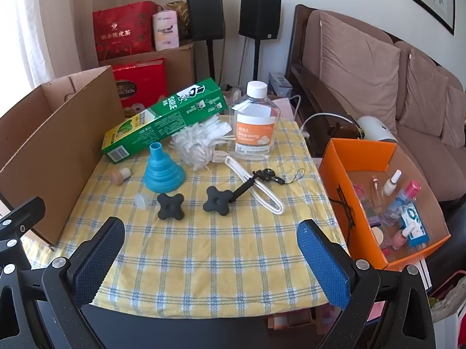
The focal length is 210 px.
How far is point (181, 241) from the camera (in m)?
0.250
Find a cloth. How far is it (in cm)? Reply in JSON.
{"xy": [239, 264], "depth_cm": 22.4}
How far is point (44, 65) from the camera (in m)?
0.363
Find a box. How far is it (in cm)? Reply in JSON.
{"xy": [42, 150], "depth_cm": 21.3}
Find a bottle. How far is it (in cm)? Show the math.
Location: (254, 115)
Endpoints: (231, 119), (279, 116)
Size in pixels = √((279 - 231)² + (119 - 116)²) = 48 px
True size ≈ 7.5 cm
Distance = focal length · true size / size in pixels = 210 · 7.5 / 48 = 32.8 cm
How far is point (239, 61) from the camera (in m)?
1.045
